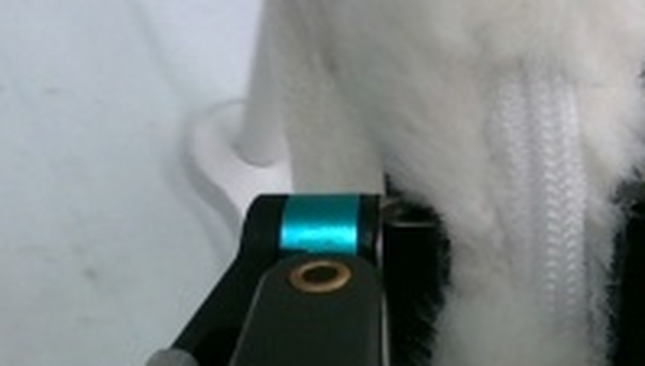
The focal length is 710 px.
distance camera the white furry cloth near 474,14 Somewhere near 9.3 cm.
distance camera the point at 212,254 Somewhere near 29.9 cm.
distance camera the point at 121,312 Somewhere near 27.7 cm.
